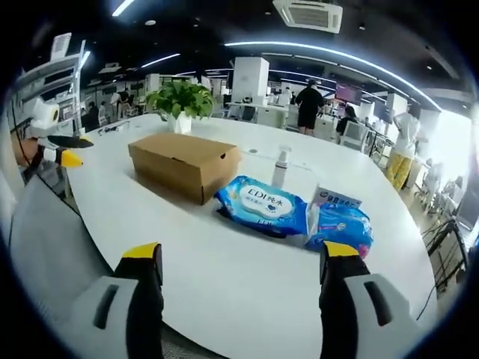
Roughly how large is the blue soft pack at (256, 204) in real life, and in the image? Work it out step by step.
Physical span: about 17.3 cm
Opposite edges: (219, 190), (306, 224)
Apparent span = sqrt((306 - 219)^2 + (224 - 190)^2) = 93 px
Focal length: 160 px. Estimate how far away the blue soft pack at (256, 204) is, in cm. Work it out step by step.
Depth = focal length * physical span / apparent span = 160 * 17.3 / 93 = 29.8 cm
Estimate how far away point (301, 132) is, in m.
2.669
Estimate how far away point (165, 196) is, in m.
0.340
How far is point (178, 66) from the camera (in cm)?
473.5
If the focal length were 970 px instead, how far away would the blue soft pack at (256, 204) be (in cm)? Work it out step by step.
Depth = focal length * physical span / apparent span = 970 * 17.3 / 93 = 180.4 cm
